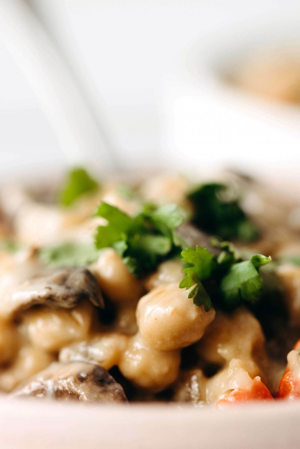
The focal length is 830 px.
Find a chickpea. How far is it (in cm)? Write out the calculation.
Pixel: (171, 318)
Endpoints: (137, 312), (207, 324)
Size in the image = √((207 - 137)² + (324 - 312)²) = 71 px
Actual size ≈ 1.2 cm
Depth = focal length · actual size / size in the image = 830 · 1.2 / 71 = 14.0 cm
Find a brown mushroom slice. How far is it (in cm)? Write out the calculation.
Pixel: (74, 384)
Endpoints: (13, 390), (121, 386)
Size in the image = √((121 - 13)² + (390 - 386)²) = 108 px
Actual size ≈ 1.8 cm
Depth = focal length · actual size / size in the image = 830 · 1.8 / 108 = 13.8 cm
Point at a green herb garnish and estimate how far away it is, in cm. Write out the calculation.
Pixel: (222, 277)
Endpoints: (184, 271), (261, 281)
Size in the image = √((261 - 184)² + (281 - 271)²) = 78 px
Actual size ≈ 1.3 cm
Depth = focal length · actual size / size in the image = 830 · 1.3 / 78 = 13.8 cm
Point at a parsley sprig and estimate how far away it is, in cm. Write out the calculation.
Pixel: (141, 235)
Endpoints: (96, 234), (178, 238)
Size in the image = √((178 - 96)² + (238 - 234)²) = 82 px
Actual size ≈ 1.5 cm
Depth = focal length · actual size / size in the image = 830 · 1.5 / 82 = 15.2 cm
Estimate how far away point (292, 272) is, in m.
0.156
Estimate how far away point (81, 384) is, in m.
0.136
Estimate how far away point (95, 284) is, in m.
0.148
